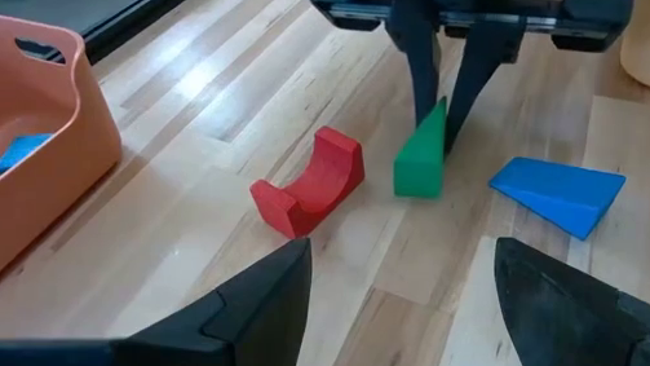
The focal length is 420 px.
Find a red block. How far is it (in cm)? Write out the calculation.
Location: (296, 206)
Edges: (266, 220), (358, 144)
Apparent span = √((358 − 266)² + (220 − 144)²) = 119 px
Physical span ≈ 6.5 cm
Depth = focal length × physical span / apparent span = 420 × 6.5 / 119 = 22.9 cm
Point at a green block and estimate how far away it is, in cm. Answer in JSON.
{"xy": [420, 158], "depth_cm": 22.6}
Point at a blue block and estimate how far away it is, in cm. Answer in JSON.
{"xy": [566, 193], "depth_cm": 21.5}
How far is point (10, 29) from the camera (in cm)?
26.6
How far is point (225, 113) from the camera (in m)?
0.311
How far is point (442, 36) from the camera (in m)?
0.356
